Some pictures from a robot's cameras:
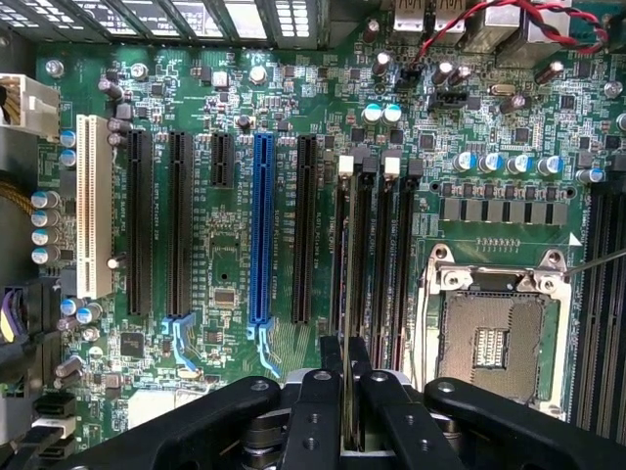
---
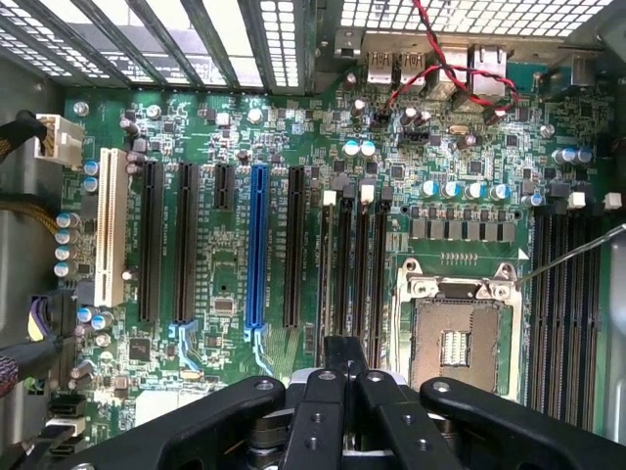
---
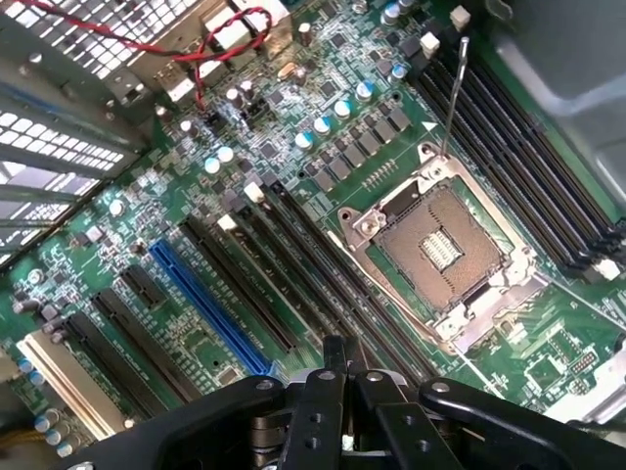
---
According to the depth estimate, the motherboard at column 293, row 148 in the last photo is 0.208 m from the camera.
